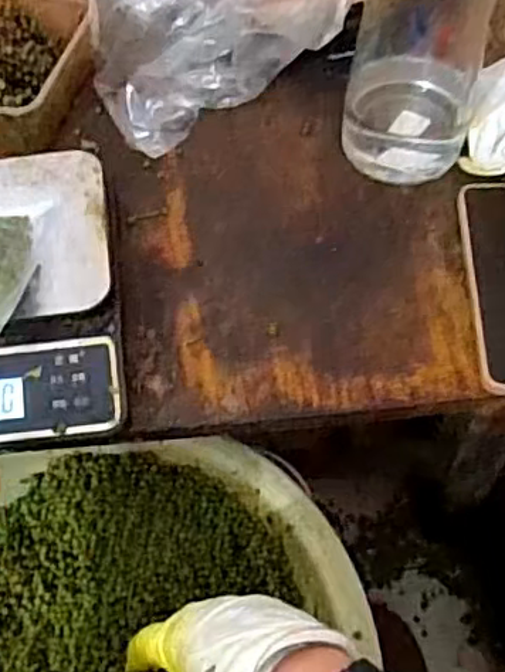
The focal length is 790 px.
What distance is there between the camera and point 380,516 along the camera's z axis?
909mm

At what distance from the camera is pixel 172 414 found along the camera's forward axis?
51.3 cm

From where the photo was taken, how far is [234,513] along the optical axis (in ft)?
1.997

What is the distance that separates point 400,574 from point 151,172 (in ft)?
1.732

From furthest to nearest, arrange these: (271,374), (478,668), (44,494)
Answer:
(478,668) > (44,494) > (271,374)

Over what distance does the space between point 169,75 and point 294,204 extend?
0.134 m

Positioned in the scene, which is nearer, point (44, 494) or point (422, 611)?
point (44, 494)

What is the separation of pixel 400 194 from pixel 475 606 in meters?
0.467

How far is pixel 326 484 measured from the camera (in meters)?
0.923

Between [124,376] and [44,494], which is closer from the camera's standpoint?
[124,376]

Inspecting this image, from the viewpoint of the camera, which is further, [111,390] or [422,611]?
[422,611]

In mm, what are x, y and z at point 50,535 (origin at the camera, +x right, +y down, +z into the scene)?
(-156, 153, 599)

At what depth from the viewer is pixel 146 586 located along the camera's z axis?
0.580 meters

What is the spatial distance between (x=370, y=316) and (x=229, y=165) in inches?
6.95

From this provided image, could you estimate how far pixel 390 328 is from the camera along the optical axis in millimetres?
553

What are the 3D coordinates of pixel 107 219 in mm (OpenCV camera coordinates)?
(-100, -80, 537)

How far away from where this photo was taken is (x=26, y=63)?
0.614m

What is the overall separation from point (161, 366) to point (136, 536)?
146 millimetres

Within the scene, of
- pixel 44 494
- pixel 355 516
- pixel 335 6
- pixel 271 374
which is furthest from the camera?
pixel 355 516

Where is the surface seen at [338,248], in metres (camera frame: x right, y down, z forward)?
(0.062, -0.064, 0.589)

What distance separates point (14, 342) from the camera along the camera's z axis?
19.72 inches

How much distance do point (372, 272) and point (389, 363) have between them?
0.248 feet

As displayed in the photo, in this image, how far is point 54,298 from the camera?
0.507m
